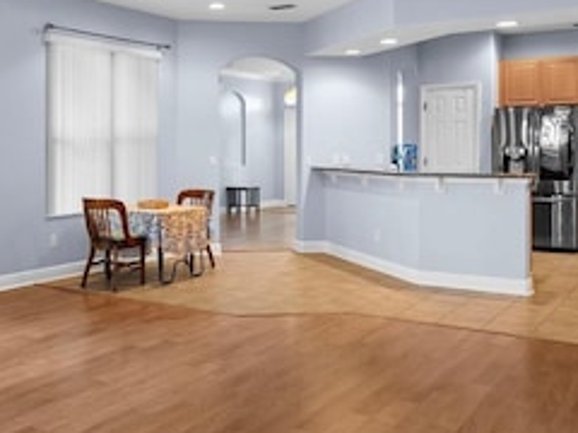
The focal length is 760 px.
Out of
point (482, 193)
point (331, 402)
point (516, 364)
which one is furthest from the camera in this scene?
point (482, 193)

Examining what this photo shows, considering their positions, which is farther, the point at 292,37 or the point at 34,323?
the point at 292,37

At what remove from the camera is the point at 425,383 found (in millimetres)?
4499

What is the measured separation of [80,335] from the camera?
5194mm

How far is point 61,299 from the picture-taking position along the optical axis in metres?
6.35

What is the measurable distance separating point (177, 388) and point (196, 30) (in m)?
5.85

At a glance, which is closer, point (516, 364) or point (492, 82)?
point (516, 364)

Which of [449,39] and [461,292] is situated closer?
[461,292]

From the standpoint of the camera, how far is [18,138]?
22.0ft

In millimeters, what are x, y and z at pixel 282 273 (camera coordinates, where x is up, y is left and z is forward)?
(-565, 110, 7989)

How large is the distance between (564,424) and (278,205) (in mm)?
12021

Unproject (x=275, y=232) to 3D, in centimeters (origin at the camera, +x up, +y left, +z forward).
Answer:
(-21, 26, 1135)

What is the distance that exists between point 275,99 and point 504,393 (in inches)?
472

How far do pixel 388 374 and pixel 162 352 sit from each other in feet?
4.51

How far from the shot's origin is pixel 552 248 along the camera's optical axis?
10.1 meters

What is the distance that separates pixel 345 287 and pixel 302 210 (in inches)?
96.9

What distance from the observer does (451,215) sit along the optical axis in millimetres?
7334

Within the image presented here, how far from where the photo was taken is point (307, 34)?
948 centimetres

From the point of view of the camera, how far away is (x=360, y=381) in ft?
14.7

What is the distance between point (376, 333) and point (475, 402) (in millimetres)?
1426

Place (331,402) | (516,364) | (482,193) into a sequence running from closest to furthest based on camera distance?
(331,402)
(516,364)
(482,193)

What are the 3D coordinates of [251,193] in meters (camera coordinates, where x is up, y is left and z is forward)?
(0.45, 0.77, 14.50)

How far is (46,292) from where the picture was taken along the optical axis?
6.62 m
